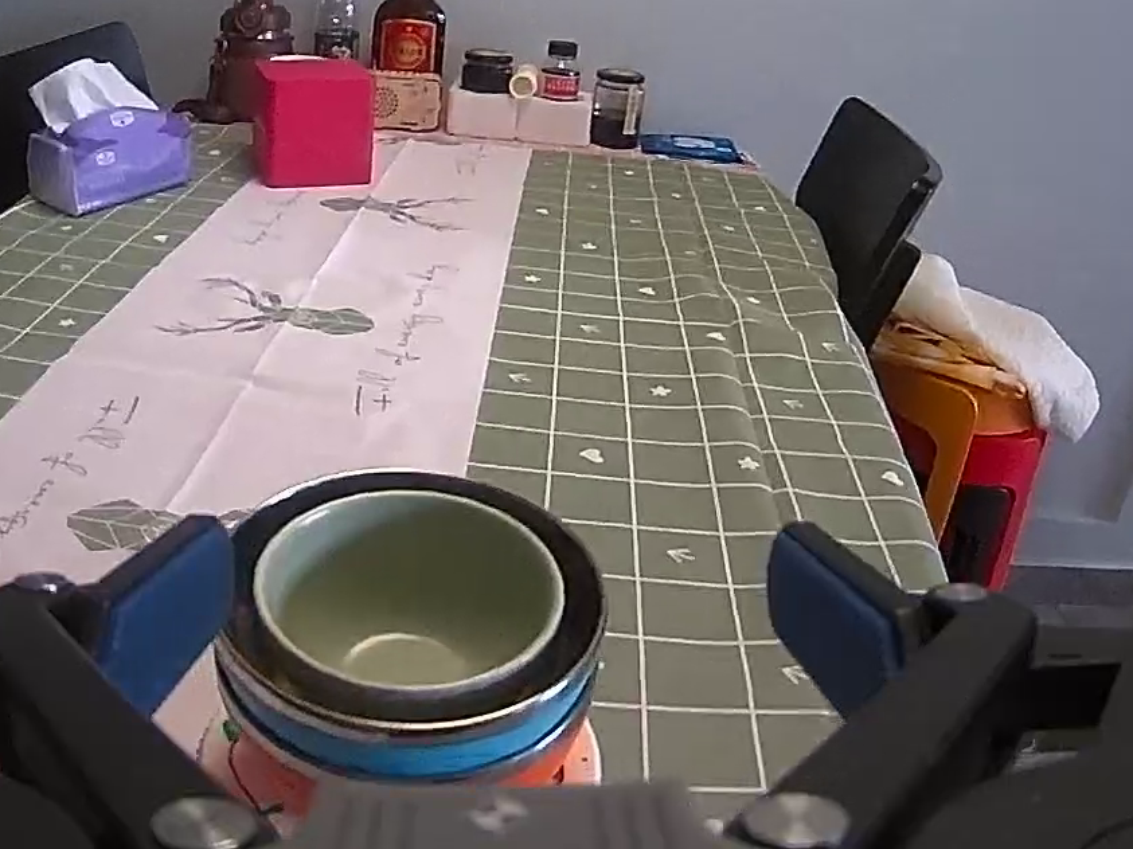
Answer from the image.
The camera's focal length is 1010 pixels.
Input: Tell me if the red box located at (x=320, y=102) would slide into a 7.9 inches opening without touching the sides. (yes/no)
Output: Yes
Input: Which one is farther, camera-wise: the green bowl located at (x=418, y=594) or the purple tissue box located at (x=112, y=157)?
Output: It's the purple tissue box.
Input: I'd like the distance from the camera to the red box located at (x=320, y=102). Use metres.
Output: 1.056 metres.
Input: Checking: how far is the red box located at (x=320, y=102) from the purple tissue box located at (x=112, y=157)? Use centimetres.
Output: Around 23.1 centimetres, point to point.
